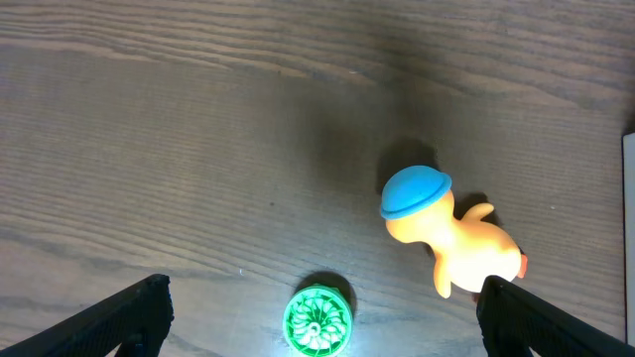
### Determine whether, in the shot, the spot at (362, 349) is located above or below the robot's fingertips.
below

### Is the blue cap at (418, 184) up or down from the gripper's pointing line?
down

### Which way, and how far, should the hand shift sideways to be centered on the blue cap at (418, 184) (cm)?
right by 6.6 cm

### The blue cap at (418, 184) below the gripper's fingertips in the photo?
no

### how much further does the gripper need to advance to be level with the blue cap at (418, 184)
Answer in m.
0.120 m

